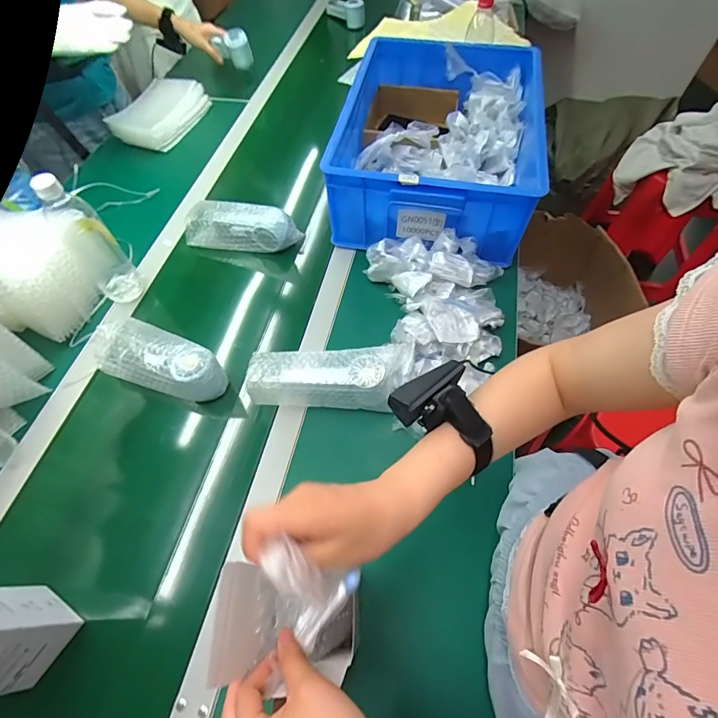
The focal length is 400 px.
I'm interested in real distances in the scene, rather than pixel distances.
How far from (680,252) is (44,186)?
189.7 cm

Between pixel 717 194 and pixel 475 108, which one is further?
pixel 717 194

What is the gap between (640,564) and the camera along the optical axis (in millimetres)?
207

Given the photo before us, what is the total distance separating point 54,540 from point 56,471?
12.3 centimetres

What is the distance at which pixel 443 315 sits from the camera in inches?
23.96

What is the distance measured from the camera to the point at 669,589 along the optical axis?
0.19m

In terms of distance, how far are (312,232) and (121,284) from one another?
0.34 m

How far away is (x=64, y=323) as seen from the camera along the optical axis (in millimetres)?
635

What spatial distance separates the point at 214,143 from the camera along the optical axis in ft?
3.48

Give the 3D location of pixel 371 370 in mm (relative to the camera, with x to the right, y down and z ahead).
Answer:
(17, 16, 551)

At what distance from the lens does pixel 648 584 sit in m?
0.20

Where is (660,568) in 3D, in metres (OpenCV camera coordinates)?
(0.149, 0.104, 0.198)

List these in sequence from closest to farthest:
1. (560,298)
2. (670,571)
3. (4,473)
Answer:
(670,571) < (4,473) < (560,298)

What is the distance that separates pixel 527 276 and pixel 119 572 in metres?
1.49

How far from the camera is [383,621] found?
49.4 cm

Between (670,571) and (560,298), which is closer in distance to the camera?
(670,571)

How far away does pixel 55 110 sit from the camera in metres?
0.85

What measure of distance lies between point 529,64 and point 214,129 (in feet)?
2.48

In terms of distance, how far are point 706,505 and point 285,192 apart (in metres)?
1.67

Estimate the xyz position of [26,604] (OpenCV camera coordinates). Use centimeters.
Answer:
(-34.8, 25.7, 41.8)

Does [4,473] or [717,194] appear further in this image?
[717,194]

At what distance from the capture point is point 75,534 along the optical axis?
2.494ft

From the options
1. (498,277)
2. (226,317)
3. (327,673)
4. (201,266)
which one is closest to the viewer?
(327,673)
